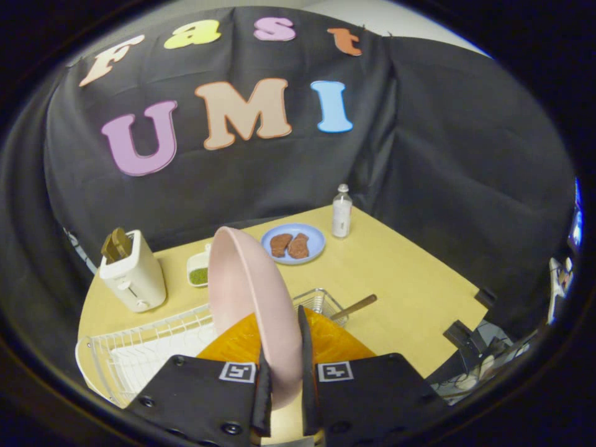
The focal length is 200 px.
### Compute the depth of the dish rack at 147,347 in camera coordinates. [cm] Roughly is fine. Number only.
28

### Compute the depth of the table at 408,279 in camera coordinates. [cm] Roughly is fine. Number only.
51

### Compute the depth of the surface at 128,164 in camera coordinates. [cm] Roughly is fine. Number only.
52

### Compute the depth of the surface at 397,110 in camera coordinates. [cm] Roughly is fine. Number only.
98

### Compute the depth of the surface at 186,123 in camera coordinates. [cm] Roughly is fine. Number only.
58

